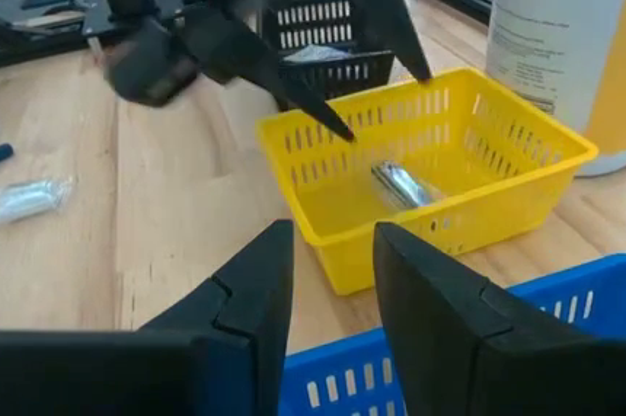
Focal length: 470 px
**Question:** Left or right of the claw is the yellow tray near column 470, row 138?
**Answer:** right

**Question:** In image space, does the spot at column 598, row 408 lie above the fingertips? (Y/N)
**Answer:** N

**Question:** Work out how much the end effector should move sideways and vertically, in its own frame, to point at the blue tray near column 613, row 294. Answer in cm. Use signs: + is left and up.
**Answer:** [-11, -6]

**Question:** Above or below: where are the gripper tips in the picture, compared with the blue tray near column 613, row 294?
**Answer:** above

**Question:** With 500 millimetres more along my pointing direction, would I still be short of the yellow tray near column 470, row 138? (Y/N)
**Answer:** N

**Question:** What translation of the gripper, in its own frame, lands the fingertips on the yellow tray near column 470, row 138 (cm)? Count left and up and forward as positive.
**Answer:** [-11, -5, 21]

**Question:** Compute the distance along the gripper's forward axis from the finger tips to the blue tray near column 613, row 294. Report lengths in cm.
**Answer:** 5

